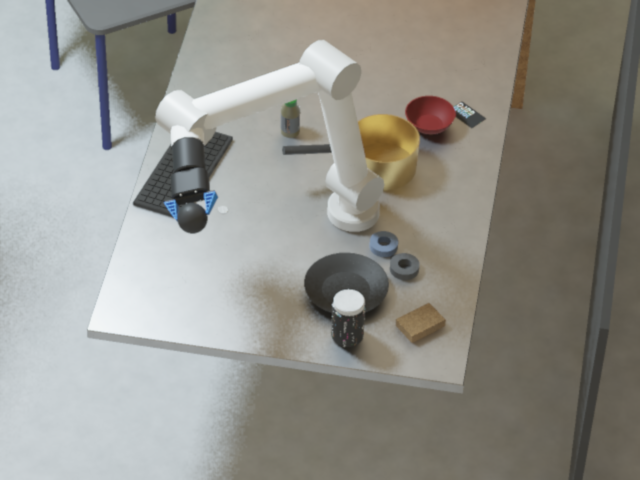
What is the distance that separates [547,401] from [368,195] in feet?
2.951

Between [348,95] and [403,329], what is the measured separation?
0.544 m

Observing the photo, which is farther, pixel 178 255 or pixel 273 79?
pixel 178 255

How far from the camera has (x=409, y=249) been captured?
5.158 m

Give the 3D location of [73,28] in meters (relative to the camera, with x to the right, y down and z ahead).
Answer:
(-0.745, -0.639, 6.666)

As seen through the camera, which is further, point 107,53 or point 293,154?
point 107,53

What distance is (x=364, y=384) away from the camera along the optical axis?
5718 mm

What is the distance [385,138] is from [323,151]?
21.8 centimetres

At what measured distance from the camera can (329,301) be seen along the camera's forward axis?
503.3 centimetres

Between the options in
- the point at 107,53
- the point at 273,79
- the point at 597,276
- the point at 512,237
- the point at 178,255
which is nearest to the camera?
the point at 273,79

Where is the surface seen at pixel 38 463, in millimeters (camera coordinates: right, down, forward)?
(-703, 558, 5514)

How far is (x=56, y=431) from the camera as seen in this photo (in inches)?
219.92

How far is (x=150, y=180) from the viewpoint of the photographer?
5273mm

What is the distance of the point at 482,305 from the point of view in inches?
233.05

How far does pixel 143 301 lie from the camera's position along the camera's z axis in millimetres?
5025

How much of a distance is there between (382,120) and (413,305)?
0.544 meters

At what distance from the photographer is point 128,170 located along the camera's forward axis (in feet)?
20.494
